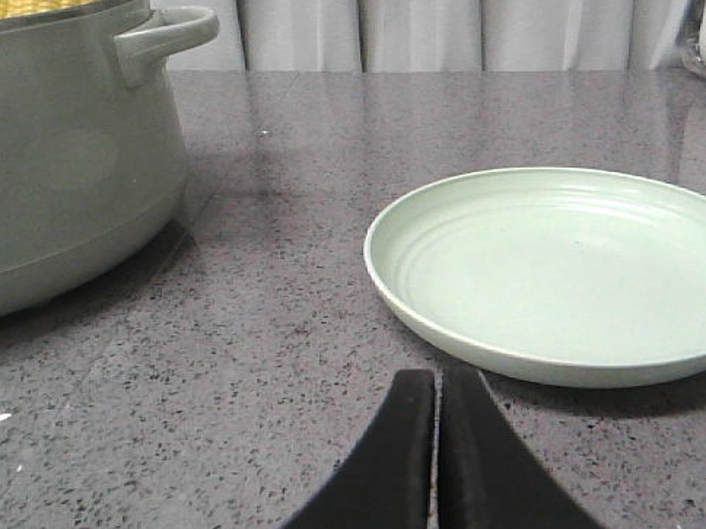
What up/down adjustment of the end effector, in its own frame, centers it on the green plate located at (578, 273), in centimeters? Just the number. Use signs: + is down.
7.5
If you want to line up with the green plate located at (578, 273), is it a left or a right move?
right
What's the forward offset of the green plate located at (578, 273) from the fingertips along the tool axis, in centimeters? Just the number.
23.4
